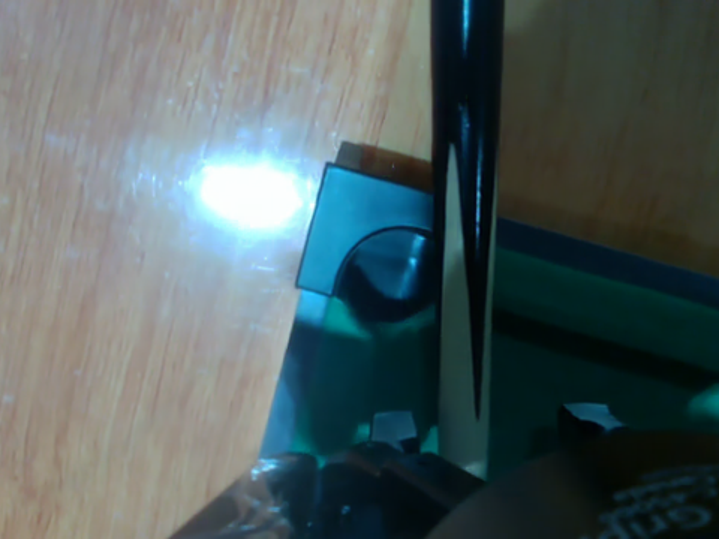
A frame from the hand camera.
What's the depth to the surface at [348, 187]? -> 198 millimeters.
Where along the depth axis is the surface at [501, 327], counting from the camera? -> 225 millimeters.
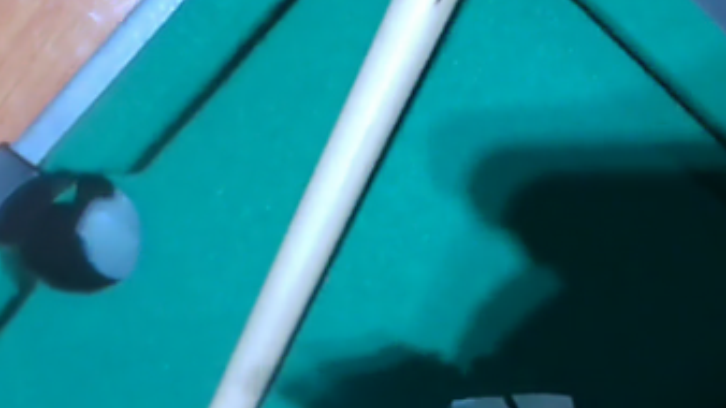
What's the depth to the surface at [394, 125]? -> 264 millimeters.
Where along the depth axis is the surface at [114, 16], counting from the camera? -> 332 millimeters.
